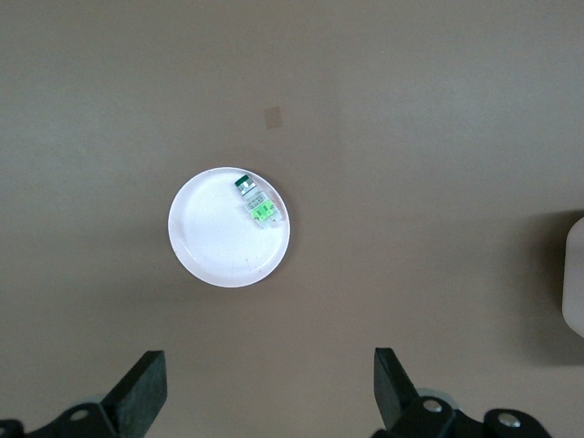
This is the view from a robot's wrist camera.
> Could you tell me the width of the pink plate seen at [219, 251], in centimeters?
Approximately 18.8 cm.
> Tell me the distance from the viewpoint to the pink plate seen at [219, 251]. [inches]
22.1 in, roughly.
